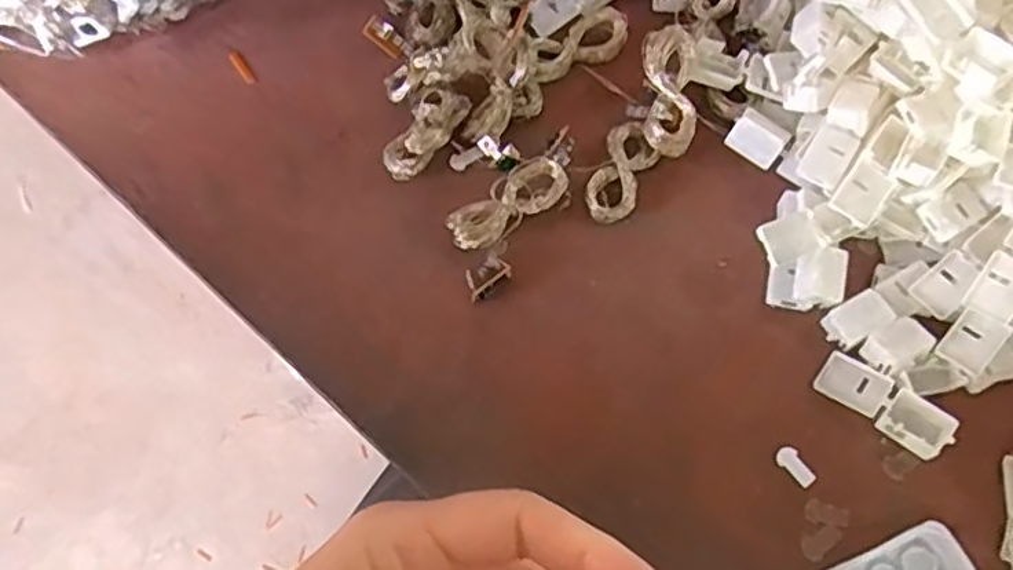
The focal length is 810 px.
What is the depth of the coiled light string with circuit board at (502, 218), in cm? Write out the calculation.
Edge pixels: (567, 127), (471, 302)
True span ≈ 9.4 cm
Apparent span = sqrt((567 - 471)^2 + (302 - 127)^2) = 200 px
Distance = focal length * true span / apparent span = 810 * 9.4 / 200 = 38.1 cm
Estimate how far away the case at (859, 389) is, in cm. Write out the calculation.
Edge pixels: (820, 369), (886, 402)
True span ≈ 3.2 cm
Apparent span = sqrt((886 - 820)^2 + (402 - 369)^2) = 74 px
Distance = focal length * true span / apparent span = 810 * 3.2 / 74 = 35.0 cm
